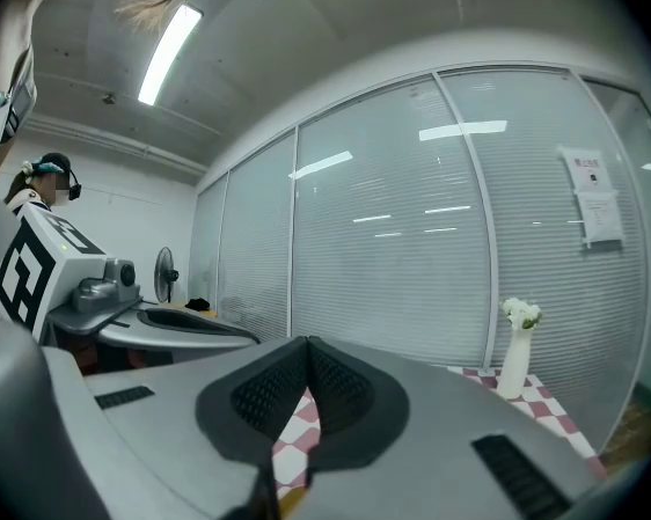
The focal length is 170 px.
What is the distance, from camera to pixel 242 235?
4.824ft

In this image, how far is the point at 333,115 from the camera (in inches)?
41.82

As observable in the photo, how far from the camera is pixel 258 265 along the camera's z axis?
51.69 inches

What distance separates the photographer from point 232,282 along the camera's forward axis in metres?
1.500

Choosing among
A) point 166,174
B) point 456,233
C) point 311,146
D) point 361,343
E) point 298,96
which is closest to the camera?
point 456,233

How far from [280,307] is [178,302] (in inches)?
81.32

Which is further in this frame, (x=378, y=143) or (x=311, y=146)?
(x=311, y=146)

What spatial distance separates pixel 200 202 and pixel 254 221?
63.35 inches

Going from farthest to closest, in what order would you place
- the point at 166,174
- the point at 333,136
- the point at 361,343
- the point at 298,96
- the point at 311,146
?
the point at 166,174, the point at 298,96, the point at 311,146, the point at 333,136, the point at 361,343

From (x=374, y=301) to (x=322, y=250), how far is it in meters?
0.412

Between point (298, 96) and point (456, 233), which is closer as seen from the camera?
point (456, 233)

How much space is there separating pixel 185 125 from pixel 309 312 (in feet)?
11.028

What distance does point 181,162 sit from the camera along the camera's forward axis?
179.2cm

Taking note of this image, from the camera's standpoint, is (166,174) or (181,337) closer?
(181,337)

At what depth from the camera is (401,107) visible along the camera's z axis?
80.6cm

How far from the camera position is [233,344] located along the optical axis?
9.7cm

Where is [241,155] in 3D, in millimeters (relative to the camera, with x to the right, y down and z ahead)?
(-941, -1184, 1650)

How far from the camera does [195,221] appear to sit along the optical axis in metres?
2.230

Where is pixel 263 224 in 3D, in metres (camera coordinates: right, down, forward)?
(-0.496, -0.288, 1.324)

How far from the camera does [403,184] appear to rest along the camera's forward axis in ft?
2.648

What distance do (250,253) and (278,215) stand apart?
1.352 ft

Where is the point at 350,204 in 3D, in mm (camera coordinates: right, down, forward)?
(143, -314, 955)

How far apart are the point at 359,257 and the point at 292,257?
45.7 centimetres
